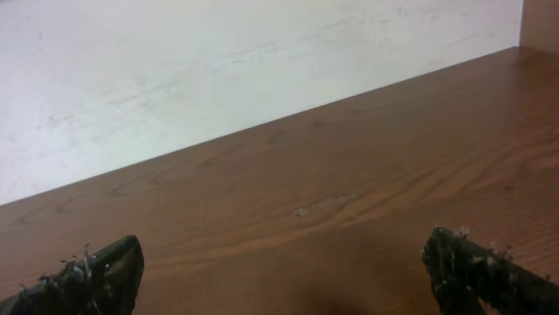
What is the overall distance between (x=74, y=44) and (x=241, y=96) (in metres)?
0.31

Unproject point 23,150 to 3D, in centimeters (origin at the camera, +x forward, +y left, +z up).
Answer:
(59.1, 53.5, 1.3)

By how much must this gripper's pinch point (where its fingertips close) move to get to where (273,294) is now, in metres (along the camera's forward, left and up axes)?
(0.175, 0.003, -0.097)

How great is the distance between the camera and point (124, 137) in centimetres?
59.5

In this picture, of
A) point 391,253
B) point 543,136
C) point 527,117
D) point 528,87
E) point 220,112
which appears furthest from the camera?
point 220,112

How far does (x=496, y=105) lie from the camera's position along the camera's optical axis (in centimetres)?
42.5

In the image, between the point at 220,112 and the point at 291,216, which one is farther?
the point at 220,112

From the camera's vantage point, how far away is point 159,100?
1.845 feet

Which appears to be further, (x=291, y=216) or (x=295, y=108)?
(x=295, y=108)

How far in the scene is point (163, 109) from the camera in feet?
1.88

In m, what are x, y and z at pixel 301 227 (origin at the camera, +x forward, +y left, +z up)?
(0.332, -0.029, -0.083)

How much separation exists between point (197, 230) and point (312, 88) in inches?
14.13

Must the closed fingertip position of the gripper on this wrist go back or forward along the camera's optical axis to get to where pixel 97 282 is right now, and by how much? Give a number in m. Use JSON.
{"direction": "back", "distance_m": 0.022}

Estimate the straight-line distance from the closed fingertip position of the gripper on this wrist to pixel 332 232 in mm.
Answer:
233

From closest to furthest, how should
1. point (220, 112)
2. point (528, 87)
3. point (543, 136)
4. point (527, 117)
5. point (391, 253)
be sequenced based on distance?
1. point (391, 253)
2. point (543, 136)
3. point (527, 117)
4. point (528, 87)
5. point (220, 112)

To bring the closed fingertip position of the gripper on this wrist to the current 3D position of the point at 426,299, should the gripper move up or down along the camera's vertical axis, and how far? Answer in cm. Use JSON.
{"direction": "down", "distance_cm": 8.1}

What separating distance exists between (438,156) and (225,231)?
0.29 metres

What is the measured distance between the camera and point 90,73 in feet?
1.73

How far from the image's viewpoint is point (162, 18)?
19.51 inches

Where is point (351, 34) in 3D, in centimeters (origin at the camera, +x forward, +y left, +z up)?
(53.8, -14.2, 23.2)

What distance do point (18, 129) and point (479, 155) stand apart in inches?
31.74

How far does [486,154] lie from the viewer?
1.131 ft

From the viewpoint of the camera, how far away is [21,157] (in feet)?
1.97

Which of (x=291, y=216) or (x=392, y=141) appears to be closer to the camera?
(x=291, y=216)

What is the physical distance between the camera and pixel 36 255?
432 mm

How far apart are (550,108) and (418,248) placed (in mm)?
308

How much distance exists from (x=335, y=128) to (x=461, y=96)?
0.22 m
